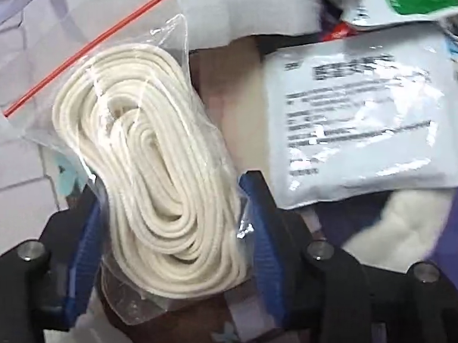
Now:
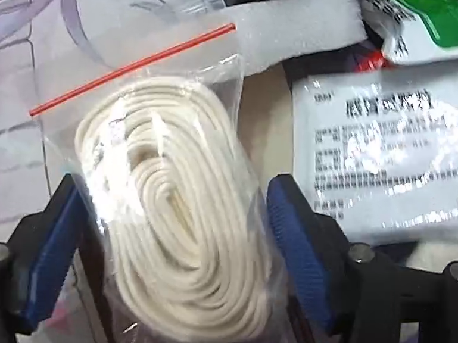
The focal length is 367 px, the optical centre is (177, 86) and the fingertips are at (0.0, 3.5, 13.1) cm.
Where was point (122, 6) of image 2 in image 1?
out of view
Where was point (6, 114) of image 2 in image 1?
[0, 93]
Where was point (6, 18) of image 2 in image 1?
out of view
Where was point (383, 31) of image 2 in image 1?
[344, 4]
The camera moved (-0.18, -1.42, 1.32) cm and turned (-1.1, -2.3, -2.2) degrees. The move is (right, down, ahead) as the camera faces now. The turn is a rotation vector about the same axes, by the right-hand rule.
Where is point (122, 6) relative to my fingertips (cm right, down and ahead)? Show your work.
Same point in image 1: out of view, so can't triangulate
Depth by eye ≈ 16.3 cm
Right of the camera = (x - centre x) · depth / focal length = (122 - 177) · 16.3 / 367 = -2.4 cm
Down from the camera = (y - centre y) · depth / focal length = (6 - 86) · 16.3 / 367 = -3.6 cm
From the fingertips = (right, down, depth) - fingertips = (-2.4, -3.6, 16.3) - (0.0, 3.5, 13.1) = (-2.4, -7.1, 3.2) cm
Between the fingers? no
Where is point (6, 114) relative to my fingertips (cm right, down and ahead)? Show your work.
Same point in image 1: (0, 93)
Lens distortion: large, but it mostly cancels out here
With the camera's turn undone = (0, 93) rotated by (1.1, 2.3, 2.2) degrees = (18, 79)
Parallax in y = 79 - 114 = -35 px
Pixels from centre = 79 - 86 = -7 px
Depth = (focal length · move down - pixels from centre · move ahead) / parallax = (367 · (-1.42) - (-7) · 1.32) / (-35) = (-521.14 - (-9.24)) / (-35) = -511.9 / (-35) = 14.6 cm
Right of the camera ≈ -7.4 cm
Down from the camera ≈ 1.2 cm
From the fingertips = (right, down, depth) - fingertips = (-7.4, 1.2, 14.6) - (0.0, 3.5, 13.1) = (-7.4, -2.3, 1.5) cm
Between the fingers? no
